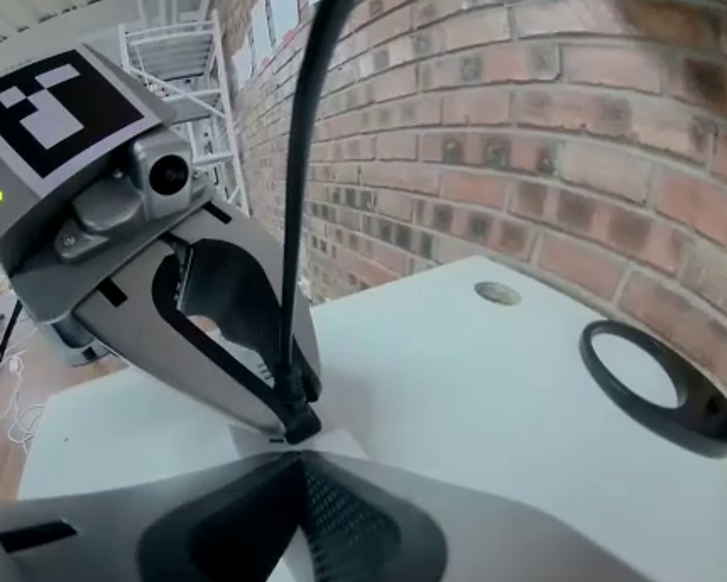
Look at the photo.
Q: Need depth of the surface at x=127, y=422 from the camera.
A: 122 millimetres.
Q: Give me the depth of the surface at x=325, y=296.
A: 970 millimetres.
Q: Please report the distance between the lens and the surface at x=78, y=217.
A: 57 millimetres.
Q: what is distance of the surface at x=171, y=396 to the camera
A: 150 millimetres.
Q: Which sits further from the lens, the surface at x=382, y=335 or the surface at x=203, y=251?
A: The surface at x=382, y=335.
